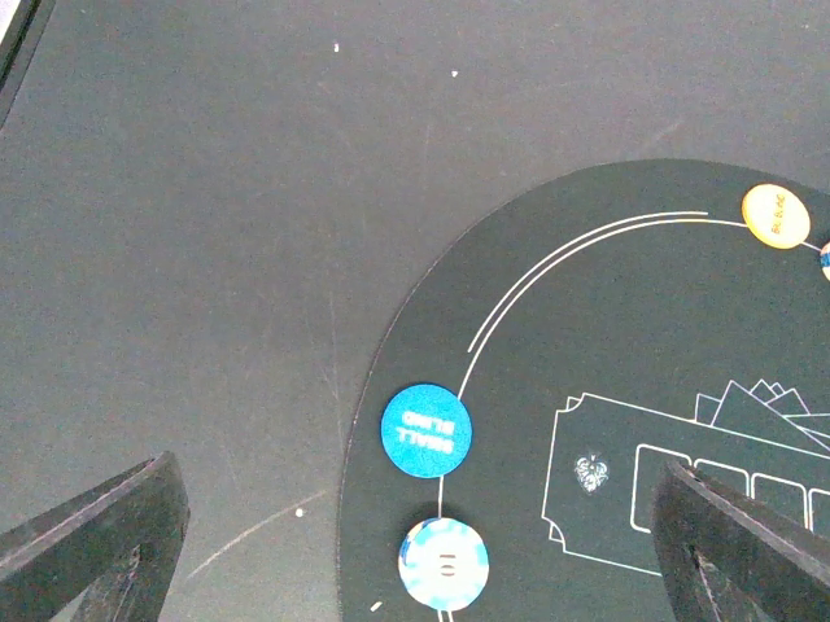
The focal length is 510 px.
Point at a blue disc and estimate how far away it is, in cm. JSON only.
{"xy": [424, 424], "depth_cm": 27.0}
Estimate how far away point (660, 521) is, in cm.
9.2
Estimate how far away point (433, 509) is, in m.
0.260
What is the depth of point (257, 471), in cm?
25.6
